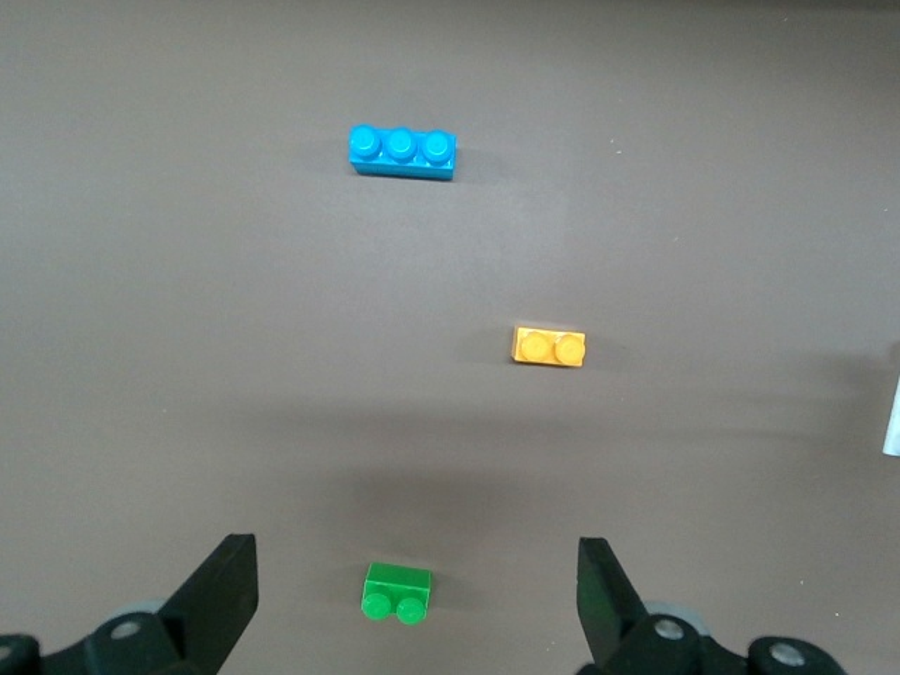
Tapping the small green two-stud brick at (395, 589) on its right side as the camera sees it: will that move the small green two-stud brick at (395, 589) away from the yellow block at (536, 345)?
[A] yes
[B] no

A

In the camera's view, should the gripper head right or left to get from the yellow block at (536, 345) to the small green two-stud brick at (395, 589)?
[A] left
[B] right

A

